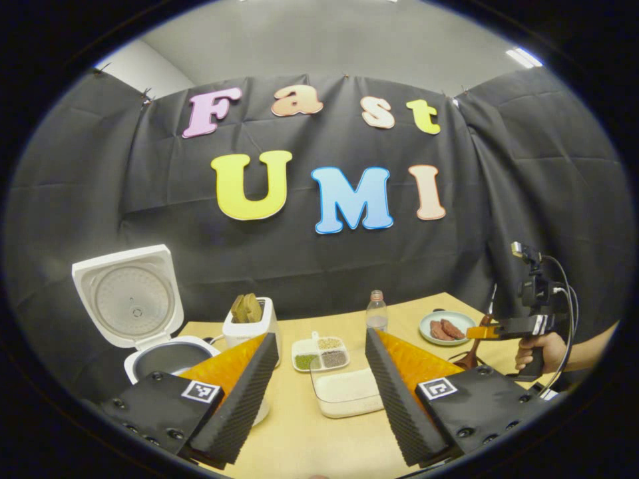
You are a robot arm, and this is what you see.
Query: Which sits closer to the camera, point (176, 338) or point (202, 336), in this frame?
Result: Point (176, 338) is nearer.
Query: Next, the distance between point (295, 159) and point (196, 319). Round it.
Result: roughly 0.97 m
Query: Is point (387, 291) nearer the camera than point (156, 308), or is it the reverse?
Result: Point (156, 308).
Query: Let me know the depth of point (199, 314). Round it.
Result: Roughly 0.83 m.
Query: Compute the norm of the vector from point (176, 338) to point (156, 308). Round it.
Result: About 0.11 m, straight-line.
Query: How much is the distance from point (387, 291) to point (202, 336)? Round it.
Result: The distance is about 0.87 m.
